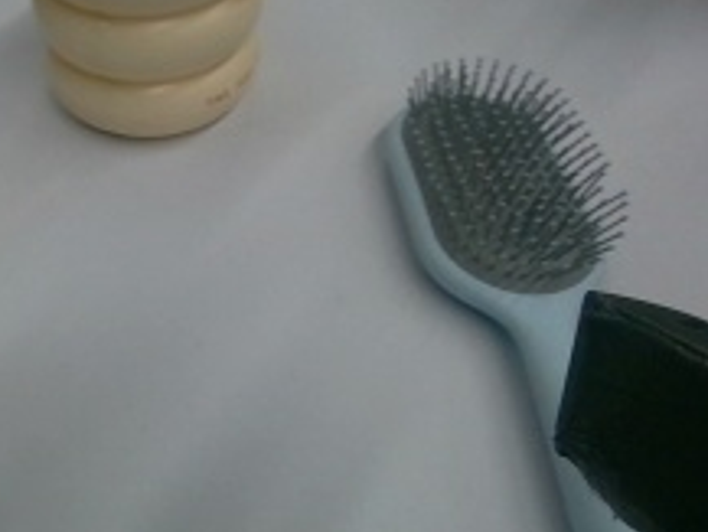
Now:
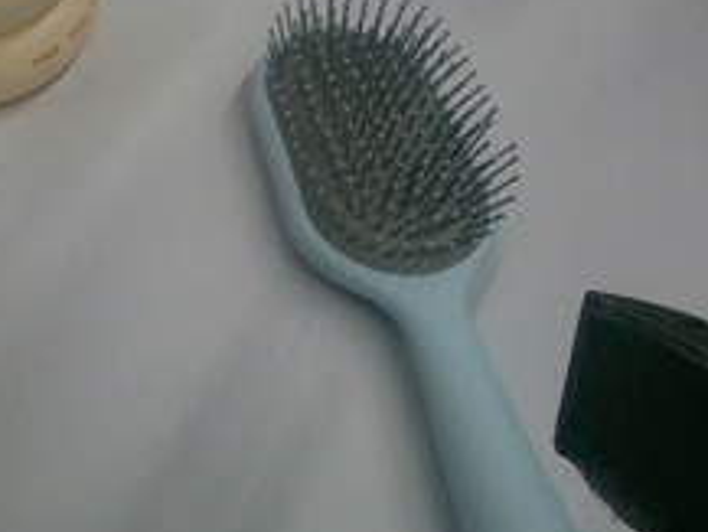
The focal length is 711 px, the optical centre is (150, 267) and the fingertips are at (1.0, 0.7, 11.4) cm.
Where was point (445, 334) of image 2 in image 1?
[555, 346]
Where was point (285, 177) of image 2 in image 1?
[416, 208]
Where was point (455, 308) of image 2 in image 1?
[565, 324]
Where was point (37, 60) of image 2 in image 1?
[210, 101]
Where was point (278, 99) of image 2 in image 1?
[416, 142]
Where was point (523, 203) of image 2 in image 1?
[632, 240]
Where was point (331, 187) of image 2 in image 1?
[458, 216]
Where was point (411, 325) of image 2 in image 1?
[525, 337]
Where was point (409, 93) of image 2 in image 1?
[532, 143]
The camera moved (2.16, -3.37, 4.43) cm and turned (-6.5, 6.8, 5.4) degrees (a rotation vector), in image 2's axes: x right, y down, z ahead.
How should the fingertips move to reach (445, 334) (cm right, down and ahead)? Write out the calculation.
In image 1: (555, 346)
Lens distortion: small
Corrected for the turn = (555, 346) rotated by (6.5, -6.8, -5.4) degrees = (450, 231)
Shift in y = 231 − 334 = -103 px
Pixels from centre = 231 − 267 = -36 px
Depth = (focal length × move down − pixels from centre × move ahead) ÷ shift = (711 × (-3.37) − (-36) × 4.43) ÷ (-103) = (-2396.07 − (-159.48)) ÷ (-103) = -2236.59 ÷ (-103) = 21.7 cm
Right of the camera = (x − centre x) × depth ÷ focal length = (445 − 150) × 21.7 ÷ 711 = 9.0 cm
Down from the camera = (y − centre y) × depth ÷ focal length = (334 − 267) × 21.7 ÷ 711 = 2.0 cm
From the fingertips = (right, down, depth) − fingertips = (9.0, 2.0, 21.7) − (1.0, 0.7, 11.4) = (8.0, 1.3, 10.3) cm
Between the fingers? no
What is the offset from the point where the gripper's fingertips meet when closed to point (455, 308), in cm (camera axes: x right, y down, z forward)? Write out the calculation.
In image 1: (565, 324)
Lens distortion: small
Corrected for the turn = (565, 324) rotated by (6.5, -6.8, -5.4) degrees = (458, 209)
Shift in y = 209 − 308 = -99 px
Pixels from centre = 209 − 267 = -58 px
Depth = (focal length × move down − pixels from centre × move ahead) ÷ shift = (711 × (-3.37) − (-58) × 4.43) ÷ (-99) = (-2396.07 − (-256.94)) ÷ (-99) = -2139.13 ÷ (-99) = 21.6 cm
Right of the camera = (x − centre x) × depth ÷ focal length = (455 − 150) × 21.6 ÷ 711 = 9.3 cm
Down from the camera = (y − centre y) × depth ÷ focal length = (308 − 267) × 21.6 ÷ 711 = 1.2 cm
From the fingertips = (right, down, depth) − fingertips = (9.3, 1.2, 21.6) − (1.0, 0.7, 11.4) = (8.3, 0.5, 10.2) cm
Between the fingers? no
